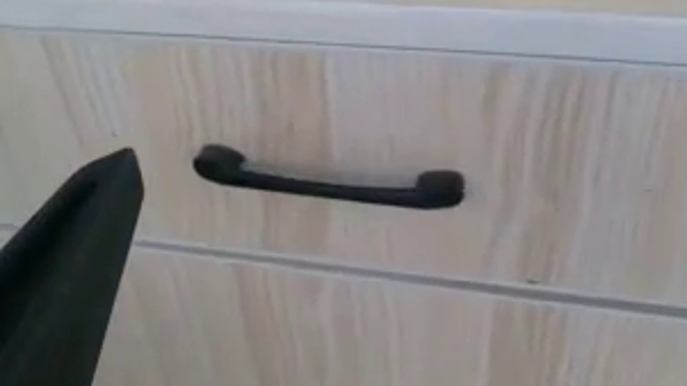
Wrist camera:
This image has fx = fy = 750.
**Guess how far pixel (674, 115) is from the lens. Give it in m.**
0.311 m

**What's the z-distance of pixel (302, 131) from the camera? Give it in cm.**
35.8 cm

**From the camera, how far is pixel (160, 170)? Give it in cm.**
39.3 cm

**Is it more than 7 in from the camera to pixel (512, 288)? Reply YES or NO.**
YES

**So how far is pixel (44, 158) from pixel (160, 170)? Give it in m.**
0.066 m

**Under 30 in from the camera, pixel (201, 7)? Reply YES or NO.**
YES

